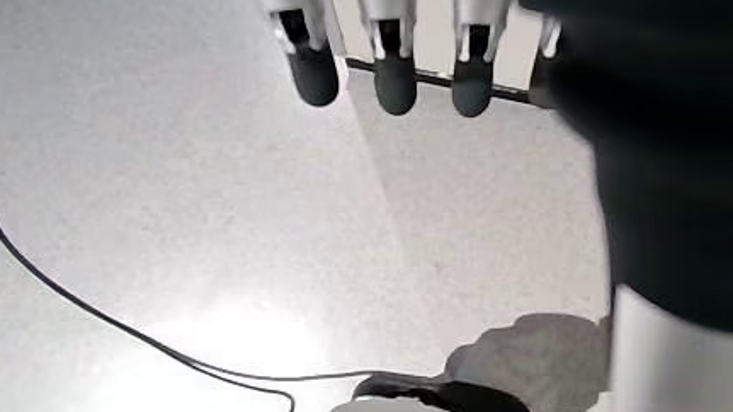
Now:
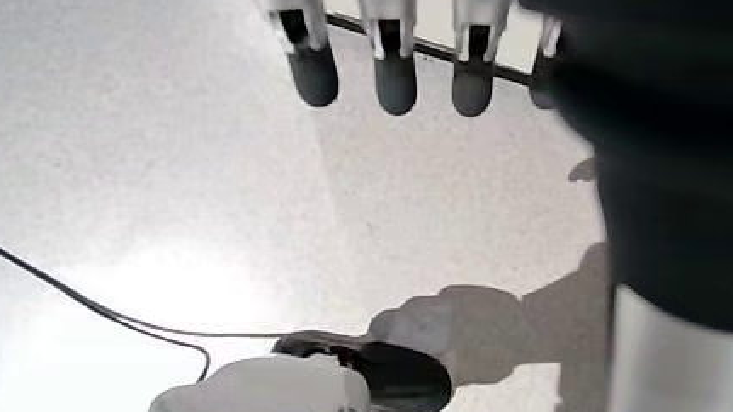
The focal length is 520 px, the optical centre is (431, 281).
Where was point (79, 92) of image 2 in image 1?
[161, 160]
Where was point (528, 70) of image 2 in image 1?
hidden
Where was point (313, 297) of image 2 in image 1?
[388, 339]
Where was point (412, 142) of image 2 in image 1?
[472, 179]
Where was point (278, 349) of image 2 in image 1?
[361, 393]
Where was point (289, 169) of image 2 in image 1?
[358, 216]
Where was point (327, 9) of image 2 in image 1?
hidden
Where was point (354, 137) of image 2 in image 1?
[416, 179]
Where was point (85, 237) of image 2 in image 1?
[173, 295]
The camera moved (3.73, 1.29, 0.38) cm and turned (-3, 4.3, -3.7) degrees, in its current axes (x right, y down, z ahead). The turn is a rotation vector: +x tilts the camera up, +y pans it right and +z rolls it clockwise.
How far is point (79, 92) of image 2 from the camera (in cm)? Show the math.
Same point in image 1: (161, 160)
Lens distortion: too large to triangulate
Estimated depth ≈ 62.7 cm
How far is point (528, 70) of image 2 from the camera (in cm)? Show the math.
Same point in image 1: hidden, so can't triangulate
Estimated depth ≈ 65.5 cm
